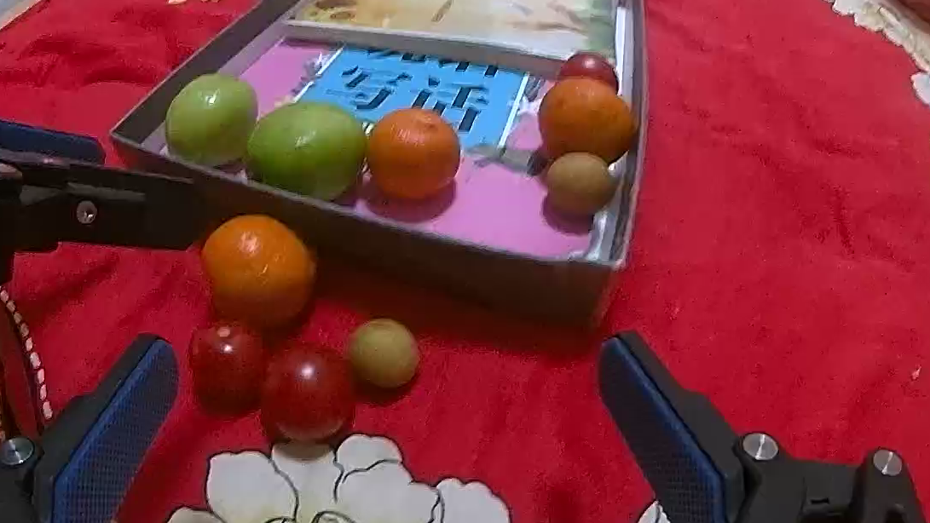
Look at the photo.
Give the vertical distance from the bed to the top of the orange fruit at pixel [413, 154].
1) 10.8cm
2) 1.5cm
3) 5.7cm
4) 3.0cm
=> 4)
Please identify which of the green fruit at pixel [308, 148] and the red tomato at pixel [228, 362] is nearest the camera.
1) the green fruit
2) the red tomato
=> 2)
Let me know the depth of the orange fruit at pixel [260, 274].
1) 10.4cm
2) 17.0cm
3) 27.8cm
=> 2)
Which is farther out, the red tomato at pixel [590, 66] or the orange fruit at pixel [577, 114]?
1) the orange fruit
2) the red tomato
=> 2)
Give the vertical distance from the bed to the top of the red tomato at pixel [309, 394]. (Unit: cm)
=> 1.8cm
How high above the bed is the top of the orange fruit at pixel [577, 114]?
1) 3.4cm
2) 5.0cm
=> 1)
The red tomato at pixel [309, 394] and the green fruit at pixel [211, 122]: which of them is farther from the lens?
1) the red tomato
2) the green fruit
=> 2)
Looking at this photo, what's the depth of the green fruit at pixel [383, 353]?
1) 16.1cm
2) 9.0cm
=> 1)
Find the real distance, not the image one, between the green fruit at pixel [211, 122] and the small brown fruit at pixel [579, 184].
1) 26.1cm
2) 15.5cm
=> 2)
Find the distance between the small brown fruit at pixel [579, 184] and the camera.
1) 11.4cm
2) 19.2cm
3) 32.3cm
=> 2)
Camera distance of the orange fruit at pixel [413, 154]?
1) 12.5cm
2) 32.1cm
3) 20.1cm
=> 3)
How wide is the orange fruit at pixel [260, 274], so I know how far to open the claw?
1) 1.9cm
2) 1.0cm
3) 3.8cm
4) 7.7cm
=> 3)
